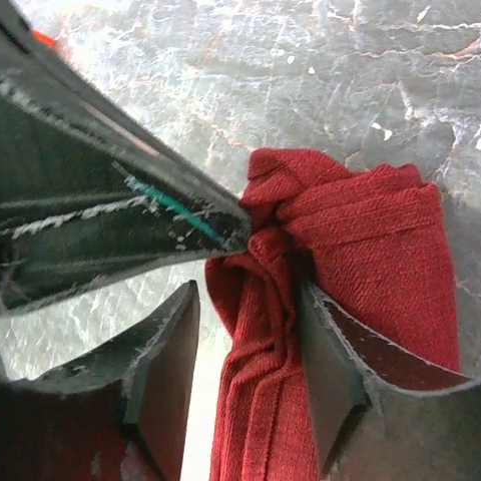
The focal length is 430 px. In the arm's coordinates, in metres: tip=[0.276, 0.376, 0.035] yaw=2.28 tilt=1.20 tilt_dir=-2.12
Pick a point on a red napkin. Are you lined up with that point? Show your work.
Red napkin: at (351, 220)
Spot straight below the gripper: (250, 290)
Offset right in the picture ≈ 0.044 m
Offset up in the picture ≈ 0.015 m
Picture right, in the arm's axes = (cos(yaw), sin(yaw)) = (cos(2.28), sin(2.28)) = (-0.651, 0.759)
Picture up, in the arm's axes = (-sin(yaw), cos(yaw)) = (-0.759, -0.651)
Move = offset right × picture right + offset up × picture up = 0.044 × (-0.651, 0.759) + 0.015 × (-0.759, -0.651) = (-0.040, 0.024) m
Target = tip + move = (0.276, 0.376) + (-0.040, 0.024) = (0.236, 0.400) m
Length of the move = √((-0.040)² + 0.024²) = 0.047 m
Lined up (within 0.02 m)? 0.047 ≥ 0.02, so no
